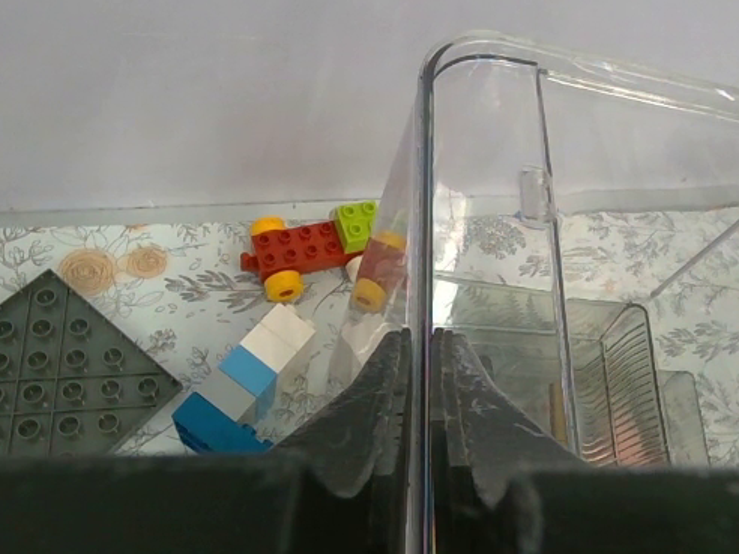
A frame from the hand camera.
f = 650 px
pixel (65,514) depth value: 1.3 in.
viewer distance to pixel (466,101): 7.7 in.
pixel (711,155) camera distance: 9.1 in.
